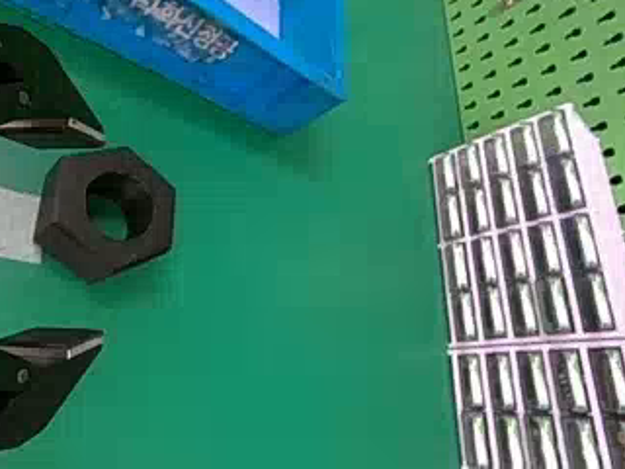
Distance from the surface at (77, 284) to the surface at (360, 415)? Report lengths in centimeters.
Answer:
34.0 centimeters.
Distance from the surface at (370, 145) to the surface at (215, 67)? Report lengths in centimeters.
Answer:
30.3 centimeters.
Distance from the surface at (473, 83) to the surface at (94, 182)? Report lengths in centimeters.
Answer:
84.6 centimeters.
I want to know how far the surface at (77, 284) is from the camera. Report lengths in centimeters.
Answer:
29.8 centimeters.
